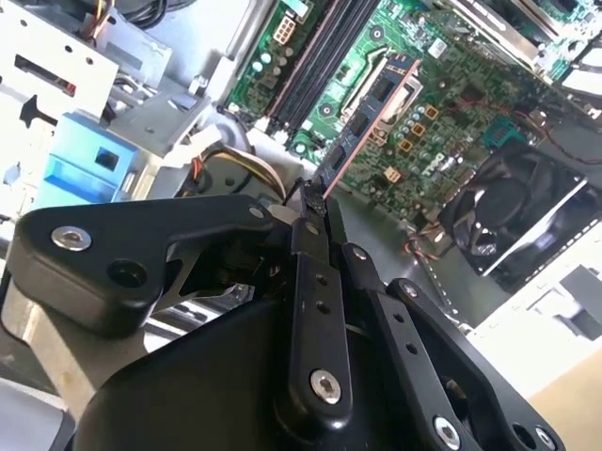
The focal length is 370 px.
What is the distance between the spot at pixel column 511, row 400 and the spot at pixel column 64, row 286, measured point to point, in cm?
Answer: 9.5 centimetres
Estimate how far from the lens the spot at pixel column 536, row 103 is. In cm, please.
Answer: 32.7 centimetres
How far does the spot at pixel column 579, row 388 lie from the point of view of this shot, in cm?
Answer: 191.7 centimetres
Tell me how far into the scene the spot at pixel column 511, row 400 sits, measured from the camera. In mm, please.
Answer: 83 millimetres
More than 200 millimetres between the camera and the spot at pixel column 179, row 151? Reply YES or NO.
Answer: YES
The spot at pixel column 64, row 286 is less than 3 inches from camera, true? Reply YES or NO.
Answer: YES
